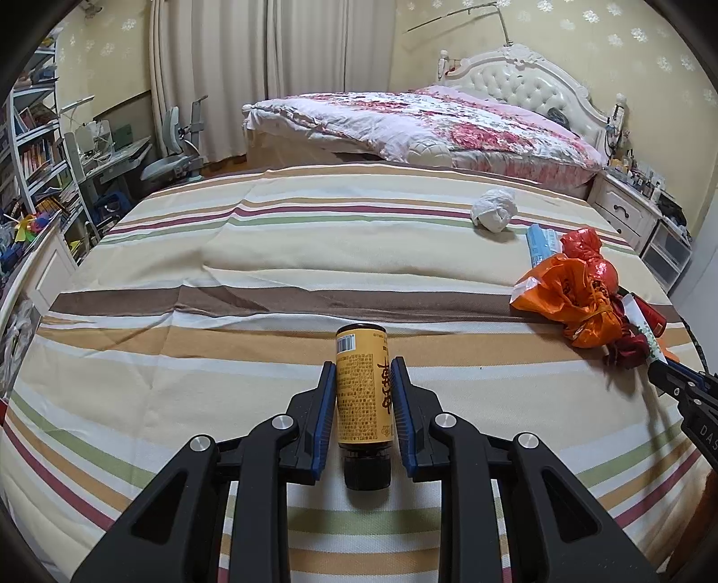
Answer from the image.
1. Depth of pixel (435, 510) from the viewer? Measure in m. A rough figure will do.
Measured from the camera, pixel (435, 510) is 0.09 m away.
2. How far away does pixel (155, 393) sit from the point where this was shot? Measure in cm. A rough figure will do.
Seen from the camera, pixel (155, 393) lies at a depth of 12 cm.
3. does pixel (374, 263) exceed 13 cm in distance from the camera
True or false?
True.
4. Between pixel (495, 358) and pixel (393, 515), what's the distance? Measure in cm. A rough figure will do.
As the crow flies, pixel (495, 358) to pixel (393, 515) is 11 cm.
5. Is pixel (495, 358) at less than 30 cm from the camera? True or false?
True.
